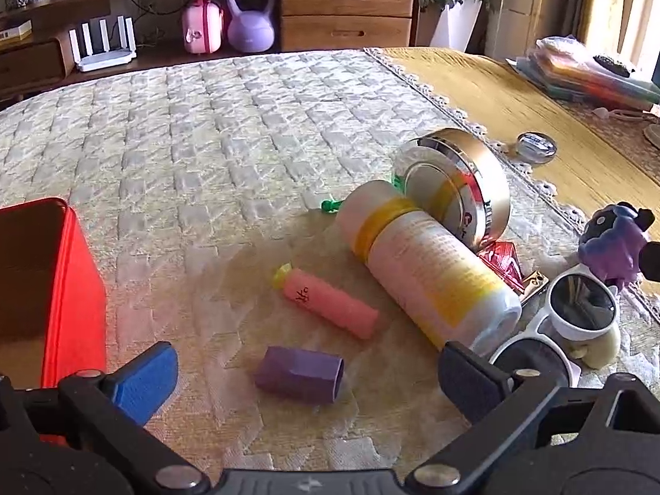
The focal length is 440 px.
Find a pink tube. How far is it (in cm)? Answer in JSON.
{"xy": [328, 306], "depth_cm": 22.1}
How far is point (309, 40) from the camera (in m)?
1.505
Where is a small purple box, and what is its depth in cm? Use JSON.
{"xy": [300, 375], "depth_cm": 18.5}
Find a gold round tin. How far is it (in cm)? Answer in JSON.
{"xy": [461, 185], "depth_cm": 22.0}
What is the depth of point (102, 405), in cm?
7.9
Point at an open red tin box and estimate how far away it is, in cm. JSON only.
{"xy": [72, 285], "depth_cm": 17.5}
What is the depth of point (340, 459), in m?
0.170
